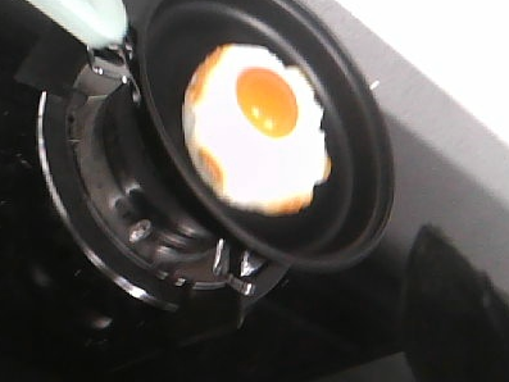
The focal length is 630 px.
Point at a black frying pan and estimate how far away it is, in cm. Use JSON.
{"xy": [209, 4], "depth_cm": 33.3}
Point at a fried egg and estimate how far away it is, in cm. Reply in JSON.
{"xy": [251, 112], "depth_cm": 31.6}
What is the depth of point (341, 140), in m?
0.37
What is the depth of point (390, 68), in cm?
60.9
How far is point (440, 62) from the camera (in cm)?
62.2
